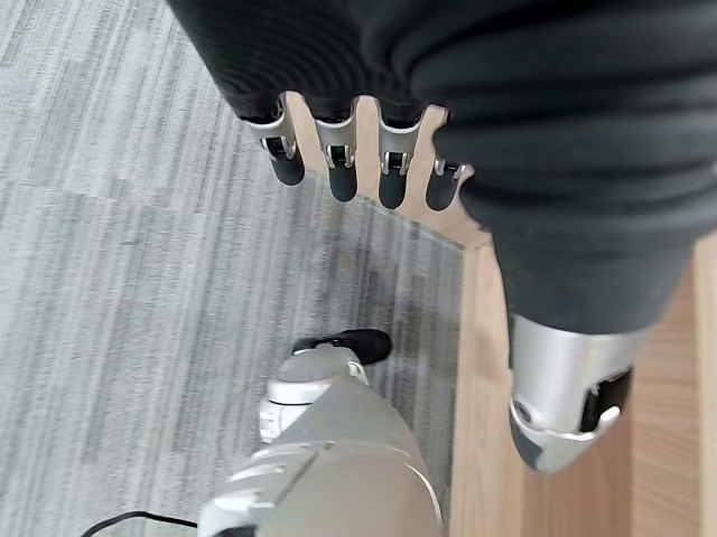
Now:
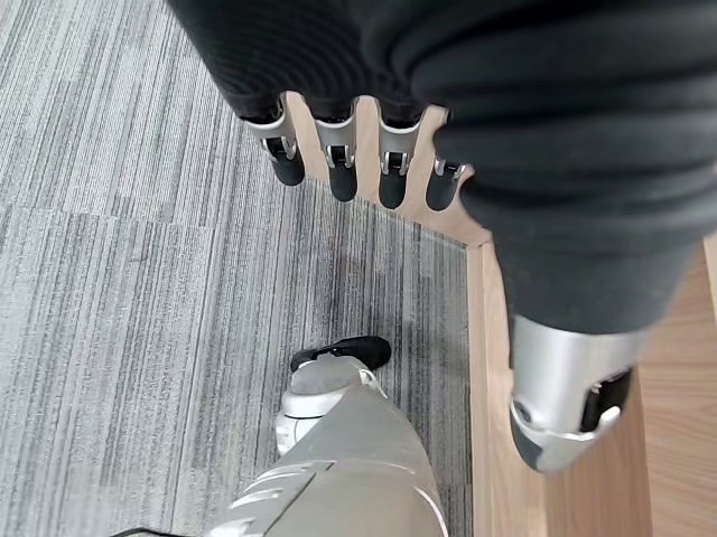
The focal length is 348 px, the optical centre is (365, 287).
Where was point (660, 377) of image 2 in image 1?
[653, 394]
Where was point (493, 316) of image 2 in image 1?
[485, 320]
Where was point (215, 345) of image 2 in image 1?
[202, 332]
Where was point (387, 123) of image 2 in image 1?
on the gripper
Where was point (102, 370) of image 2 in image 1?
[90, 350]
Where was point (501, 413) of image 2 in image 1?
[484, 417]
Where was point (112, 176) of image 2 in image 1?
[112, 158]
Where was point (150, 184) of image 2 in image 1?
[149, 168]
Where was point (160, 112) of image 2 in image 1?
[164, 96]
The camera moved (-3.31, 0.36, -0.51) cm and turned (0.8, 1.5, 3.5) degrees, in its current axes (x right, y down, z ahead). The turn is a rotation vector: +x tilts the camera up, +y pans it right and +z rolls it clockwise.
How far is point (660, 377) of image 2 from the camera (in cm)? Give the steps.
Match in image 1: (653, 394)
Lens distortion: small
Corrected for the turn = (653, 394) rotated by (-0.8, -1.5, -3.5) degrees = (645, 380)
Parallax in x = 645 - 660 = -15 px
Pixels from centre = 645 - 365 = 280 px
Depth = (focal length * move right - pixels from centre * move ahead) / parallax = (348 * (-3.31) - 280 * (-0.51)) / (-15) = (-1151.88 - (-142.8)) / (-15) = -1009.08 / (-15) = 67.3 cm
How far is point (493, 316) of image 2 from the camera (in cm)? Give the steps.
Match in image 1: (485, 320)
Lens distortion: small
Corrected for the turn = (485, 320) rotated by (-0.8, -1.5, -3.5) degrees = (477, 318)
Parallax in x = 477 - 493 = -16 px
Pixels from centre = 477 - 365 = 112 px
Depth = (focal length * move right - pixels from centre * move ahead) / parallax = (348 * (-3.31) - 112 * (-0.51)) / (-16) = (-1151.88 - (-57.12)) / (-16) = -1094.76 / (-16) = 68.4 cm
